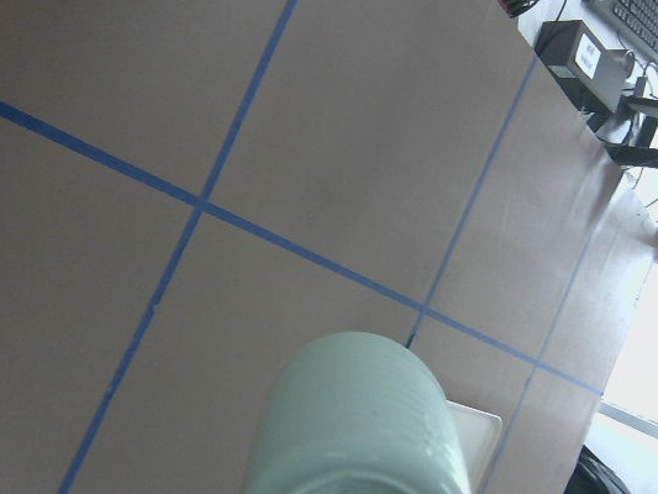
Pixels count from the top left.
How far back from the lens is point (272, 114)?
55.6 cm.

Judging by depth only, is point (358, 401) nearer to the viewer than point (138, 230)? Return a boolean.
true

Find the depth of point (473, 367).
I'd say 93.4 cm.

What's the camera's distance to point (243, 166)?
It's 55.0 cm away.

Which is nearer in depth, point (489, 331) or point (248, 336)?
Point (248, 336) is nearer.

